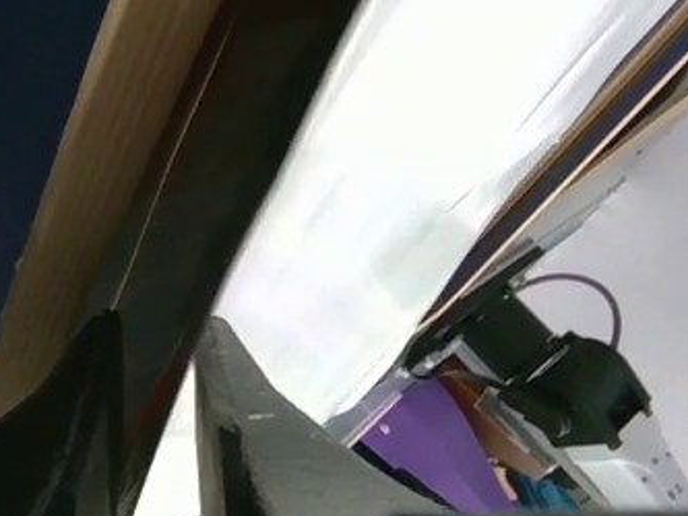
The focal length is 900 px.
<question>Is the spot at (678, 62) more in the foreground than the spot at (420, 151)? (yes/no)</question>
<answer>no</answer>
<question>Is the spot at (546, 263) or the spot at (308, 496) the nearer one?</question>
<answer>Looking at the spot at (546, 263) and the spot at (308, 496), the camera sits closer to the spot at (308, 496).</answer>
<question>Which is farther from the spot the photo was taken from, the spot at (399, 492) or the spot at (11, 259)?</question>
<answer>Seen from the camera, of the spot at (399, 492) and the spot at (11, 259) the further one is the spot at (11, 259).</answer>
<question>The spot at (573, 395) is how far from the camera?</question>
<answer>The distance from the camera to the spot at (573, 395) comes out to 0.77 m.</answer>
